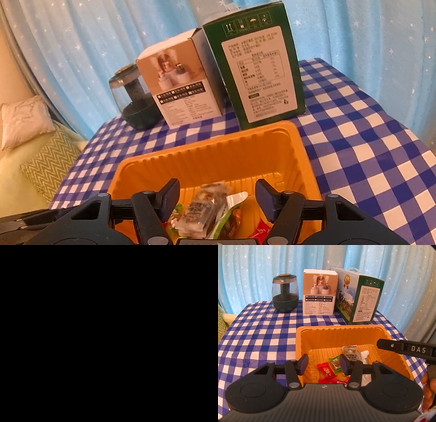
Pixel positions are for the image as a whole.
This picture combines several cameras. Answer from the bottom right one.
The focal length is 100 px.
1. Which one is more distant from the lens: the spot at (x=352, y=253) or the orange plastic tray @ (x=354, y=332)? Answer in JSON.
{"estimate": "spot at (x=352, y=253)"}
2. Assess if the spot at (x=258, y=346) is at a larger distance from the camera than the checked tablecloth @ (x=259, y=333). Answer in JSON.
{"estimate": false}
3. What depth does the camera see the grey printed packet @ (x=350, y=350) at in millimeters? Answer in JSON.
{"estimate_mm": 268}
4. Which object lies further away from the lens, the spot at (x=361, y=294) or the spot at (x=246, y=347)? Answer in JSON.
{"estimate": "spot at (x=361, y=294)"}
